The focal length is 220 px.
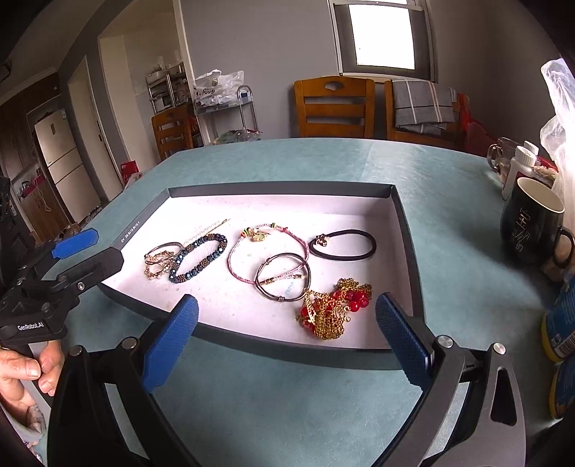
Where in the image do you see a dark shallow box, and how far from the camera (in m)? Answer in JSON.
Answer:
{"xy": [288, 350], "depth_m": 0.110}

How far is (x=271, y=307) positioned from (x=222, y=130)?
1.454m

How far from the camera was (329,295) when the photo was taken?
164 millimetres

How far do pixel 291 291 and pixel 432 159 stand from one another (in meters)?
0.383

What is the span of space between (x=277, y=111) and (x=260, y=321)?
1.268m

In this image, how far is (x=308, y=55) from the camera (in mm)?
881

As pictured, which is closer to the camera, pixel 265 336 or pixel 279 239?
pixel 265 336

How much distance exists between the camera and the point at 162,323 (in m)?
0.078

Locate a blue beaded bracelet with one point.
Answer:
[198, 262]

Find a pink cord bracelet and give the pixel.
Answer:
(266, 252)

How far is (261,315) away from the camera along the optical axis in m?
0.160

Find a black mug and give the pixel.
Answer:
(536, 225)

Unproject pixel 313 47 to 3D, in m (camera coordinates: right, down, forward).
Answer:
(0.147, -0.988, 0.844)

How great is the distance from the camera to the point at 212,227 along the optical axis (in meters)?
0.253

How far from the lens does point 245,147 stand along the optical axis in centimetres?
49.9

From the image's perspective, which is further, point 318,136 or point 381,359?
point 318,136

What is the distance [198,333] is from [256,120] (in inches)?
52.40

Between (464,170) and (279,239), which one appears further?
(464,170)

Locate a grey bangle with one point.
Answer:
(282, 277)

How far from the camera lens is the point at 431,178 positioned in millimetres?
289

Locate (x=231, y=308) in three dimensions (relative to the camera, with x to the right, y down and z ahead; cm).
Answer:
(-4.3, 5.8, 16.8)

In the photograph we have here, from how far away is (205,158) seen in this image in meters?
0.488
